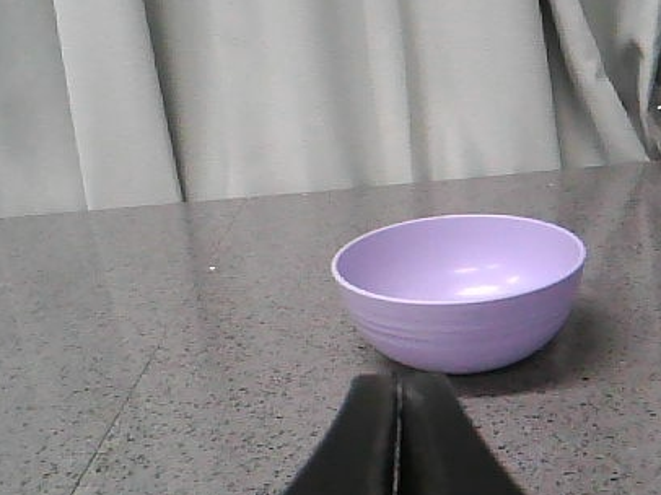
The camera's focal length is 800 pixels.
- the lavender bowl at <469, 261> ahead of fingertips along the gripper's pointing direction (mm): 348
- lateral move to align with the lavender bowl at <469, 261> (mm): right: 44
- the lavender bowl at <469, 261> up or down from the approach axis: down
